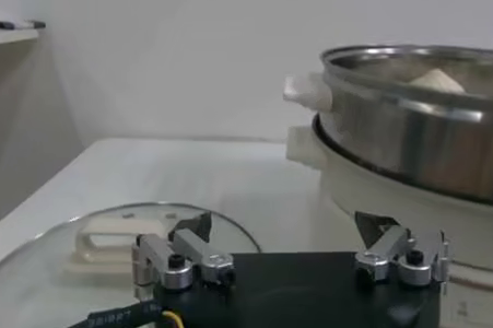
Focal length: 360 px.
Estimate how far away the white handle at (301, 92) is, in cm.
33.7
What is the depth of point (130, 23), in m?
0.665
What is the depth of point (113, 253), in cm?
35.2
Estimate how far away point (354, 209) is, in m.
0.321
